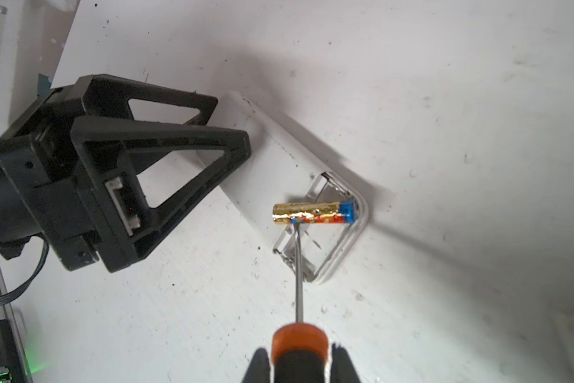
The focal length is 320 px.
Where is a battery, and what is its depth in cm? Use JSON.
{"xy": [338, 212], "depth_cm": 15.1}
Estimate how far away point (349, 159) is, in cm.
17.0
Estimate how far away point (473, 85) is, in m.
0.141
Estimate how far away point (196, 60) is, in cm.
27.2
